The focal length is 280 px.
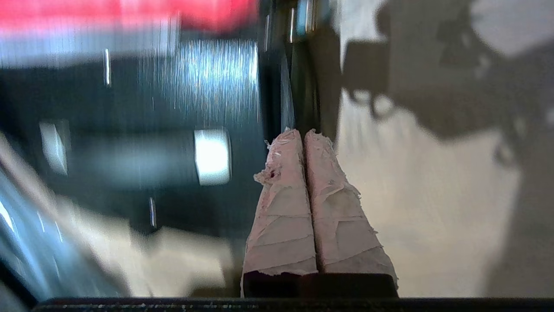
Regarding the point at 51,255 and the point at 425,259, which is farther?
the point at 51,255

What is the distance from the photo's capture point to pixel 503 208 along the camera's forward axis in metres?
0.38

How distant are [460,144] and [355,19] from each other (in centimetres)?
20.2

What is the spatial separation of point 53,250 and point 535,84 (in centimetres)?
87.7

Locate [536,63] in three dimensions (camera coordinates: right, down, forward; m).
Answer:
(0.274, -0.100, 0.296)

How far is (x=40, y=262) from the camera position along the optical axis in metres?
0.60

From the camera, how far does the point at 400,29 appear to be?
1.018 feet

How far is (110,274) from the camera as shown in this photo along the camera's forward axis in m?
0.66

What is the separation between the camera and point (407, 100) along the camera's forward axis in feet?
1.12

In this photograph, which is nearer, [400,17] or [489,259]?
[400,17]

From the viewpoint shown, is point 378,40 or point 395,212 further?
point 395,212

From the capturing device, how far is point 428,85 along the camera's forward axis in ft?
1.08

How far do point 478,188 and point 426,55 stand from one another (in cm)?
19.4

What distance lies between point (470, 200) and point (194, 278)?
532mm

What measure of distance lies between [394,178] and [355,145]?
73 millimetres

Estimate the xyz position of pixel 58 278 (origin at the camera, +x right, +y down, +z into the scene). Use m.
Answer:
(-0.491, 0.269, 0.619)

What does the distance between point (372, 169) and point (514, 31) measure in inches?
8.42

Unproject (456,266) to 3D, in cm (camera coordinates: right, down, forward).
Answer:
(27.9, 17.0, 43.6)

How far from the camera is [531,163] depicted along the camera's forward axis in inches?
13.42

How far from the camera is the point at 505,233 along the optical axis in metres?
0.39

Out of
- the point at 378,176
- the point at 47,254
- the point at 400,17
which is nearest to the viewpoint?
the point at 400,17

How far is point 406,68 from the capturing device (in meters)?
0.33

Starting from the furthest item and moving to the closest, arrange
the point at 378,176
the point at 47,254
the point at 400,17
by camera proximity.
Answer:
the point at 47,254 → the point at 378,176 → the point at 400,17
